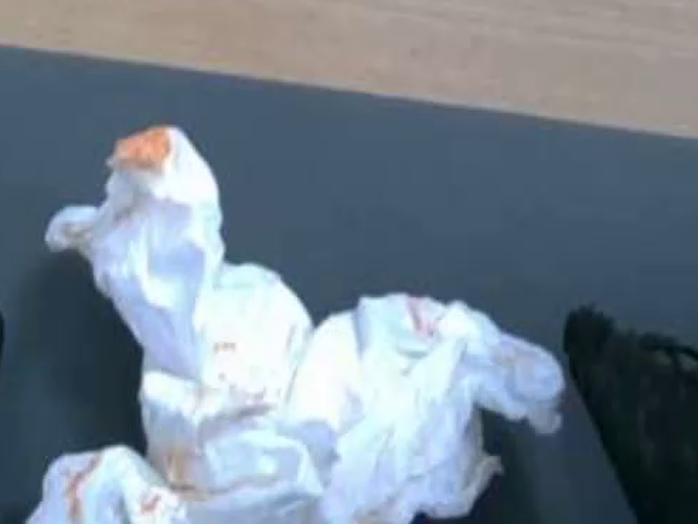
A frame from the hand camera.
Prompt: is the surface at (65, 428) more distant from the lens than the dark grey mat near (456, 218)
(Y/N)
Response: N

